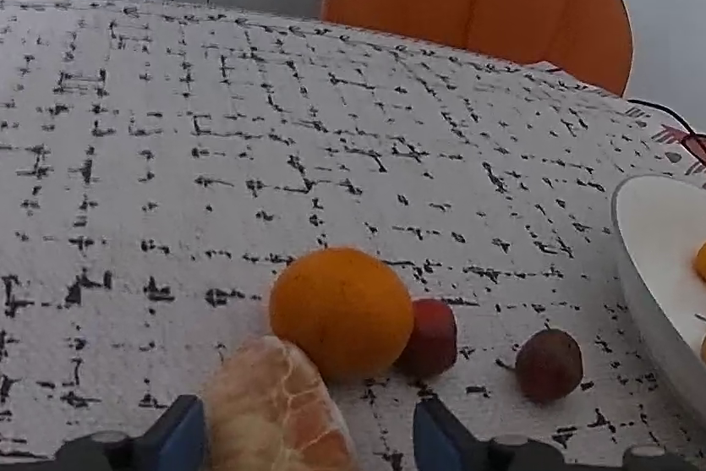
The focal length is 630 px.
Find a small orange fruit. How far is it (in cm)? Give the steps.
Pixel: (339, 303)
Edge pixels: (291, 264), (396, 358)
Span in the image = √((396 − 291)² + (358 − 264)²) = 141 px
Real span ≈ 4.1 cm
Depth = focal length × real span ÷ span in the image = 630 × 4.1 ÷ 141 = 18.3 cm
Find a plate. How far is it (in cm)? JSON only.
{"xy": [663, 219], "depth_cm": 29.5}
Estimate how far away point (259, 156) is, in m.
0.274
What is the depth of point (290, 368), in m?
0.158
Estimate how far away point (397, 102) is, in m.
0.366
